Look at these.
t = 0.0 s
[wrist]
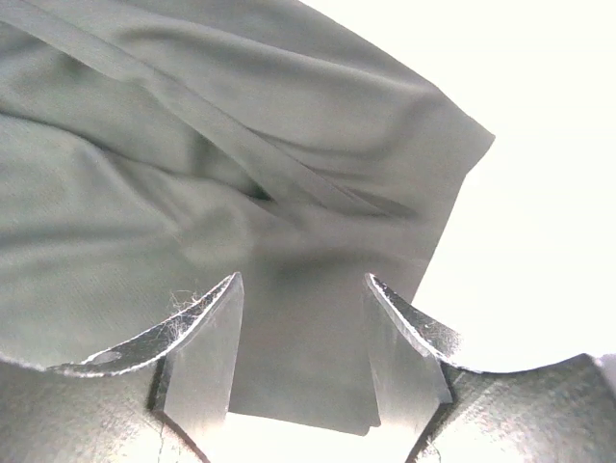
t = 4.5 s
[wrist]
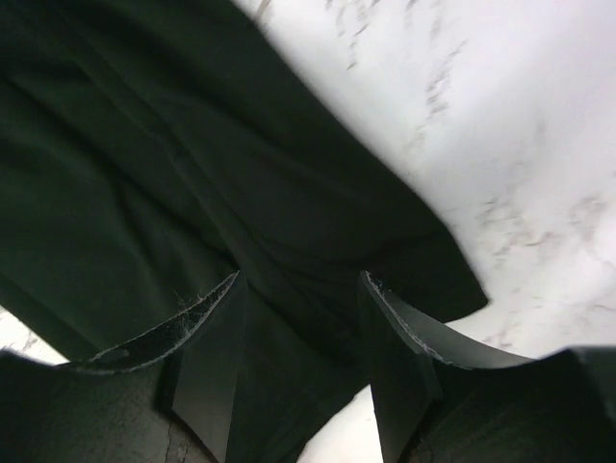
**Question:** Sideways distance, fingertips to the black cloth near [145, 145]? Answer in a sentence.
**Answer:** I'd say 85 mm left.

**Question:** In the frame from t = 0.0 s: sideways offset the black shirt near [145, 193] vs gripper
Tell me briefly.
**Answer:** 75 mm left, approximately.

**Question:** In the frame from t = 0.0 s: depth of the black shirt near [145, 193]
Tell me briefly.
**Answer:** Somewhere near 178 mm.

